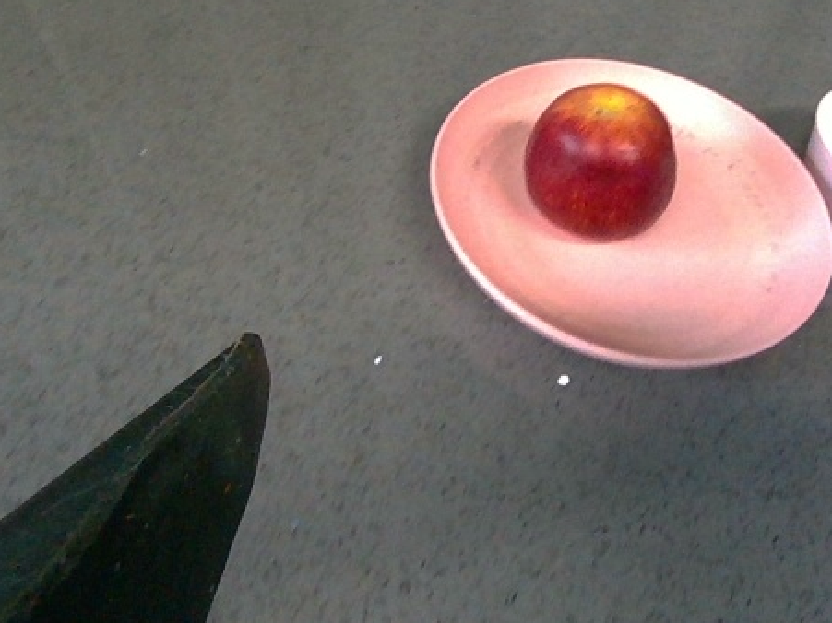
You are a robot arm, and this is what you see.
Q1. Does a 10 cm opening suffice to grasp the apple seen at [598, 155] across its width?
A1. yes

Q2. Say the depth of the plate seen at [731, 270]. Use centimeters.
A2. Close to 39.5 cm.

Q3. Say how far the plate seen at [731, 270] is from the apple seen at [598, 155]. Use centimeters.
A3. 10.5 cm or so.

